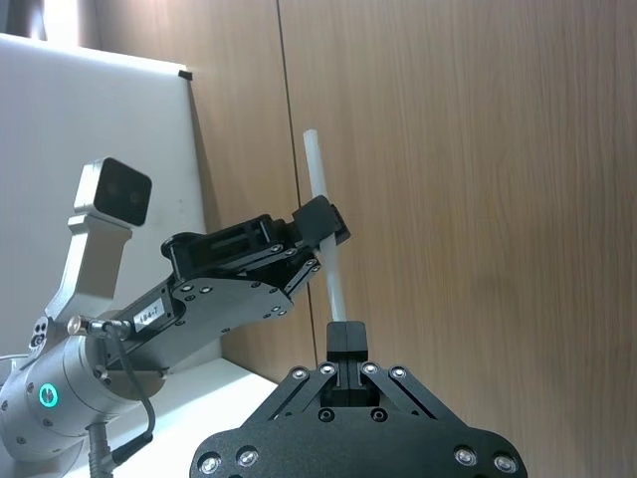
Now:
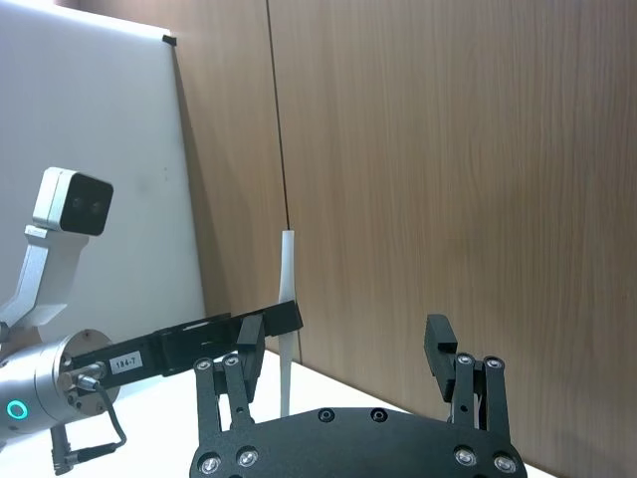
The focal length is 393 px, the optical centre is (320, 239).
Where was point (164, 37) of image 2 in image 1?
[180, 72]
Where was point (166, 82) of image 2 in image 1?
[182, 115]
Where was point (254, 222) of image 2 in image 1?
hidden
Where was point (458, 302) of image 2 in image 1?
[490, 341]
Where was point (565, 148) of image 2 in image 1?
[605, 177]
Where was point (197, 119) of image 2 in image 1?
[212, 151]
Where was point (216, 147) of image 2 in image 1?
[231, 179]
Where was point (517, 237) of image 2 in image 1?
[553, 272]
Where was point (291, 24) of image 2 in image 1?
[305, 56]
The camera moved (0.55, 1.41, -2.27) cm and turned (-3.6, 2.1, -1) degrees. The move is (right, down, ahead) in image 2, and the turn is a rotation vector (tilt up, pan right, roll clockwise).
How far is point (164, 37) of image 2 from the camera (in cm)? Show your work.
Match in image 1: (180, 72)
Lens distortion: small
Without the rotation = (180, 72) rotated by (3.6, -2.1, 1) degrees = (162, 37)
Shift in x = 162 - 164 = -2 px, too small to triangulate
Depth ≈ 83.7 cm
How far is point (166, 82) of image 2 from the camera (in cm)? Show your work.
Match in image 1: (182, 115)
Lens distortion: small
Without the rotation = (182, 115) rotated by (3.6, -2.1, 1) degrees = (165, 83)
Shift in x = 165 - 166 = -1 px, too small to triangulate
Depth ≈ 85.3 cm
